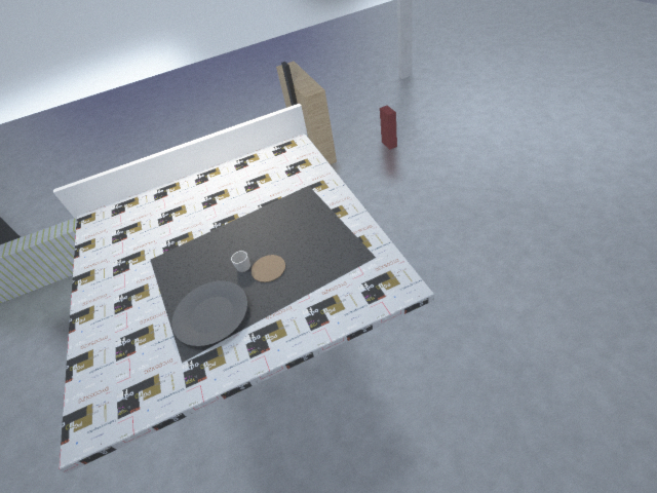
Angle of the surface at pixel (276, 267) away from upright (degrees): 90
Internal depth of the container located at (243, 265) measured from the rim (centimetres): 3.9
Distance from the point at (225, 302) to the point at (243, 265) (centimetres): 11.4
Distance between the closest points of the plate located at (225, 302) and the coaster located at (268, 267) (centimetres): 4.9
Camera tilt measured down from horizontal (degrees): 46
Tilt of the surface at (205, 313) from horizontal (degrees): 0
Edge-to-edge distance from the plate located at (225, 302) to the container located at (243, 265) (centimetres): 4.8
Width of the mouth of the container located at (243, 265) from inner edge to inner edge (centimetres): 4.2
